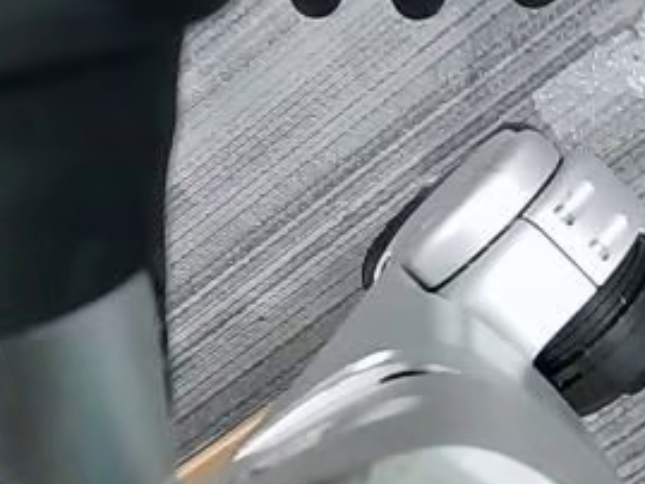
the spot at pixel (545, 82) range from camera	56 centimeters
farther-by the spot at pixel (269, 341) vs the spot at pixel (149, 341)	56 centimeters
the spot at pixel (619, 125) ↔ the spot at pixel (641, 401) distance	22 centimeters
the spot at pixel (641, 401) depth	58 centimeters
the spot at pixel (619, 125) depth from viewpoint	56 centimeters
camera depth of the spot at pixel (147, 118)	6 centimeters
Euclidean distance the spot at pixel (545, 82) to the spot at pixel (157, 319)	54 centimeters
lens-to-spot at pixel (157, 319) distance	8 centimeters
